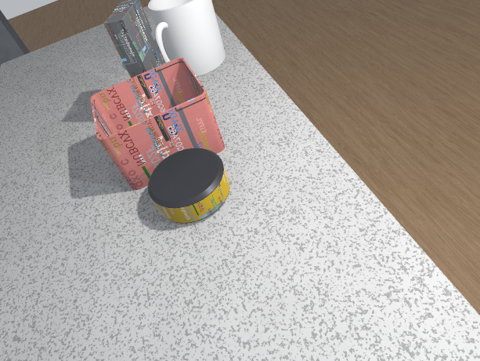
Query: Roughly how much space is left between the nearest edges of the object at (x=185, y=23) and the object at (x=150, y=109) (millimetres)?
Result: 81
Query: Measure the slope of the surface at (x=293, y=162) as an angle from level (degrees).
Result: 0
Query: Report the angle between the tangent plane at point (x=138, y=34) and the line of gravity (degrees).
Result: 0
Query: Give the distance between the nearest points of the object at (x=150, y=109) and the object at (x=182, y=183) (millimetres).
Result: 5
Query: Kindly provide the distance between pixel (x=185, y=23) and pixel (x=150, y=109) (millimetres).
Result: 142
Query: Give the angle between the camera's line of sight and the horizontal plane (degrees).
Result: 45
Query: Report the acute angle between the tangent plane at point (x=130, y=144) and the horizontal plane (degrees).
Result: 90
